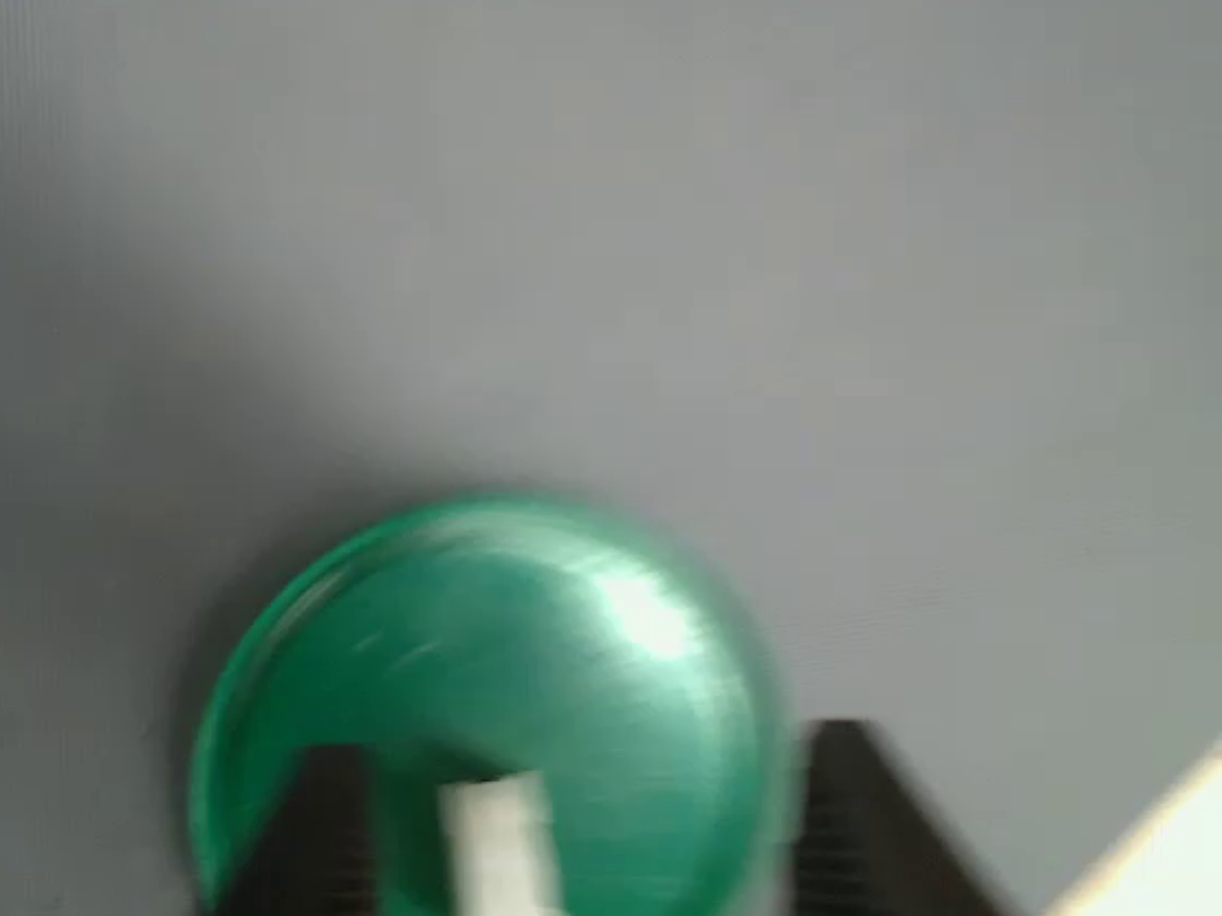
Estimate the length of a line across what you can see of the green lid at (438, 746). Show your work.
True size ≈ 9.3 cm
Edge pixels: (197, 746), (784, 746)
Size in pixels = 784 - 197 = 587 px
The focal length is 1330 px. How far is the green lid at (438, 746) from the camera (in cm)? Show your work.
Depth = focal length × true size / size in pixels = 1330 × 9.3 / 587 = 21.1 cm
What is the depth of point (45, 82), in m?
0.185
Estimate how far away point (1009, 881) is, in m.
0.226
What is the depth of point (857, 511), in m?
0.211
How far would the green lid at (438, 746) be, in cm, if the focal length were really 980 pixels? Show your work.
Depth = focal length × true size / size in pixels = 980 × 9.3 / 587 = 15.5 cm
